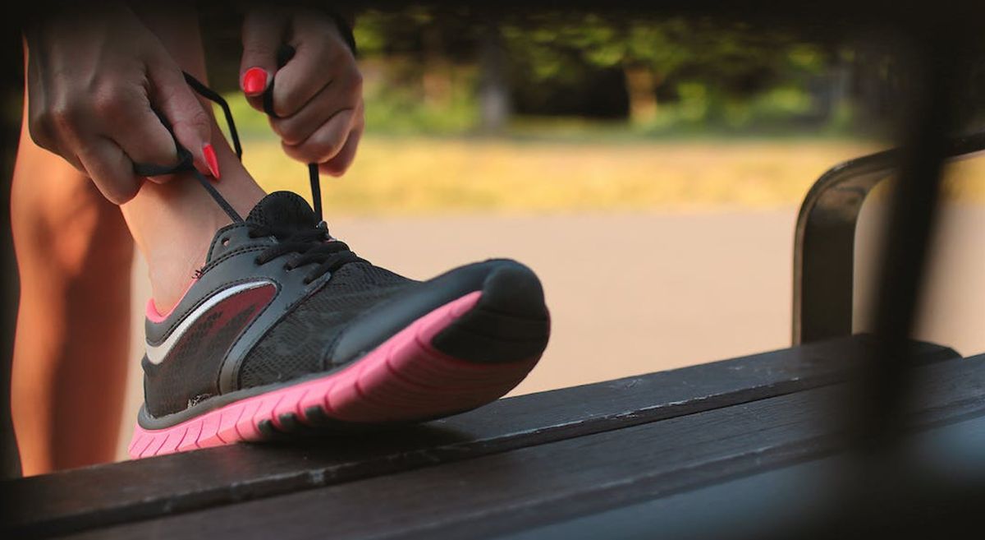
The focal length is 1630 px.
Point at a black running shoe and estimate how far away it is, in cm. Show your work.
Position in the image: (324, 333)
Endpoints: (147, 342), (548, 325)
Span in pixels = √((548 − 147)² + (342 − 325)²) = 401 px
True span ≈ 24.0 cm
Distance from the camera = focal length × true span / span in pixels = 1630 × 24.0 / 401 = 97.6 cm
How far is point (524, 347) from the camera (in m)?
0.895
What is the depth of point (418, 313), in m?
0.894
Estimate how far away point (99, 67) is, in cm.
101.5
